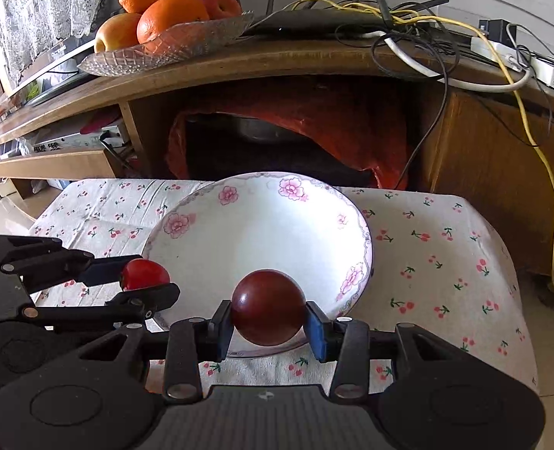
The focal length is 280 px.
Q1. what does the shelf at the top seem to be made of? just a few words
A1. brown wood

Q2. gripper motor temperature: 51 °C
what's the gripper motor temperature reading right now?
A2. the gripper motor is reading 51 °C.

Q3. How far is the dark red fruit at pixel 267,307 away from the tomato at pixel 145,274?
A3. 9.8 cm

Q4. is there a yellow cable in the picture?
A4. yes, a yellow cable runs down the right side.

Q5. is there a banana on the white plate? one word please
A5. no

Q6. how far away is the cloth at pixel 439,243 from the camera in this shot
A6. 23.4 cm

